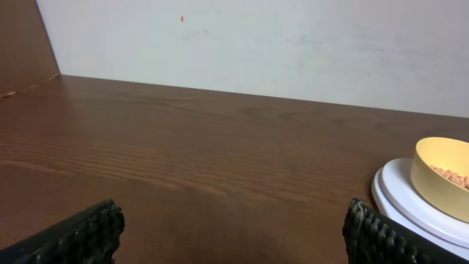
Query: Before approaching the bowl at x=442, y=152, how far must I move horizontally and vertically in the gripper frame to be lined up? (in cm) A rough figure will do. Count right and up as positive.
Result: [+28, -9]
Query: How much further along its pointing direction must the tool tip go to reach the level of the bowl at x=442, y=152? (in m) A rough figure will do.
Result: 0.21
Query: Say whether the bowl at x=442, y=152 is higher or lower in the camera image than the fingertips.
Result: higher
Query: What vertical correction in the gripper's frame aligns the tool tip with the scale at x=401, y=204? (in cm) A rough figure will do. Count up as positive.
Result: -13
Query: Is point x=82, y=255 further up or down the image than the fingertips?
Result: down
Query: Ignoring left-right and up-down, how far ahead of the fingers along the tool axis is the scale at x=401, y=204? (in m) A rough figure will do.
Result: 0.14
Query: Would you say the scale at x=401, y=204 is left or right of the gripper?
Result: right
